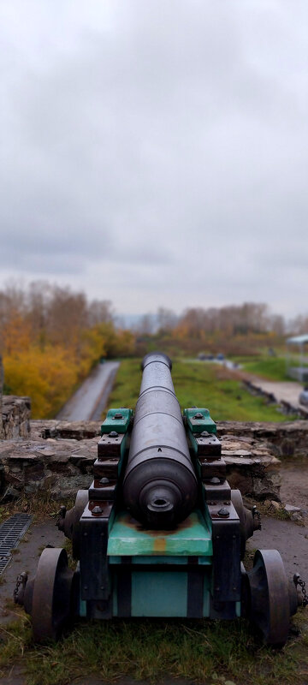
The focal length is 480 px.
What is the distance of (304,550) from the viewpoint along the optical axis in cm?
481

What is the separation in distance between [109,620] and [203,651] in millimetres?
747

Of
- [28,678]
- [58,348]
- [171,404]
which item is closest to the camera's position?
[28,678]

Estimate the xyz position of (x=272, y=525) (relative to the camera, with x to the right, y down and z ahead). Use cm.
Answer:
(134, 207, 542)

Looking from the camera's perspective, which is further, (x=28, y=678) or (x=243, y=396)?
(x=243, y=396)

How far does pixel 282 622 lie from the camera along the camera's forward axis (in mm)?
3160

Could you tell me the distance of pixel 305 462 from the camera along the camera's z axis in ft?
29.0

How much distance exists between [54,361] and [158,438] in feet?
70.3

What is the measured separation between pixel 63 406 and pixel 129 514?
21796mm

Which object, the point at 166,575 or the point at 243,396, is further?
the point at 243,396

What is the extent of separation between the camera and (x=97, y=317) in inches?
2539

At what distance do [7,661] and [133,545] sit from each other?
3.64 feet

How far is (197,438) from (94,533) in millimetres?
1334

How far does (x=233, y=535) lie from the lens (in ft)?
10.8

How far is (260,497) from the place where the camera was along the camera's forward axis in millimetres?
6000

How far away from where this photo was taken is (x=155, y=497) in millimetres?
3268

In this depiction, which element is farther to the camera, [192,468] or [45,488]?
[45,488]

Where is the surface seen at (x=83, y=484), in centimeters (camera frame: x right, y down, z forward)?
(-87, 175, 590)

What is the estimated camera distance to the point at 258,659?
124 inches

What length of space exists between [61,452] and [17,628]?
8.92ft

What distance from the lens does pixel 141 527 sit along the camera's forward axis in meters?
3.47

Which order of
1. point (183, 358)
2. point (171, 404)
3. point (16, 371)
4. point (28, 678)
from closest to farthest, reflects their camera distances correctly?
point (28, 678) → point (171, 404) → point (16, 371) → point (183, 358)

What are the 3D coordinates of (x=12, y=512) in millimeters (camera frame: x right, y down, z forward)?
(-1652, 1981, 5574)
